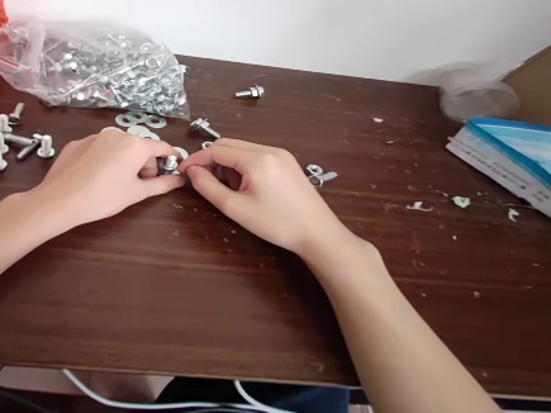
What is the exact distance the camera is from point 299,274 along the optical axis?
1.099ft

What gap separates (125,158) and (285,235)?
118mm

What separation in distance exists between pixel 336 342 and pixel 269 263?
2.53 inches

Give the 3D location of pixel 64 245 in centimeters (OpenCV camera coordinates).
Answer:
(-13.6, 4.0, 26.7)

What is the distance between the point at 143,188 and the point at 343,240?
130mm

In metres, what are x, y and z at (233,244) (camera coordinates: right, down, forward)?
(-0.030, 0.036, 0.323)

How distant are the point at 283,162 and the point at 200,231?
0.297 ft

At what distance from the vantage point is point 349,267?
292 mm

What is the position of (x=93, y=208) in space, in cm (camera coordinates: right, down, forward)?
(-10.9, 0.7, 24.7)

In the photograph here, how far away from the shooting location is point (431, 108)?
56.9 cm

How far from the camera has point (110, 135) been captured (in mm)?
259

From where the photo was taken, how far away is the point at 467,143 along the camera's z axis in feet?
1.61

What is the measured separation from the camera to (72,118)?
33.6cm

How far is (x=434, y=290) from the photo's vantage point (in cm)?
38.4

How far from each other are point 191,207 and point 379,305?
0.13 m

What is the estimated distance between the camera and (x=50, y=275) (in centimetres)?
25.4

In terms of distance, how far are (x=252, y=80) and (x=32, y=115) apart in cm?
25.8

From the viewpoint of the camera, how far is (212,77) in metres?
0.44
